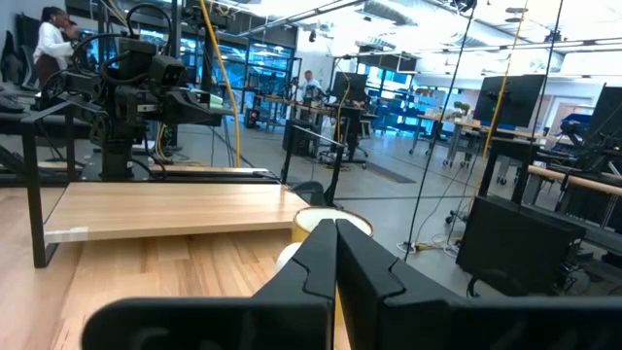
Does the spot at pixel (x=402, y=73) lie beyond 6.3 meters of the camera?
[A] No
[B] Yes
A
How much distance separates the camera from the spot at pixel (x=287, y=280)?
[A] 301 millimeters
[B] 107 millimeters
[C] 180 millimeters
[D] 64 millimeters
D
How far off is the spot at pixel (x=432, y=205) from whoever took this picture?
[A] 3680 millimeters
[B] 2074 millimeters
A
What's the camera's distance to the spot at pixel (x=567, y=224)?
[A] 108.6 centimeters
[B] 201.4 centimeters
B
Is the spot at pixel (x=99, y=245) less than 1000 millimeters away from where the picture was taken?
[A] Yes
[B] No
A
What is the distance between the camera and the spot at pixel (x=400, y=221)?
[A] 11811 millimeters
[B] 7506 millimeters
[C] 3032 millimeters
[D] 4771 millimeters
C
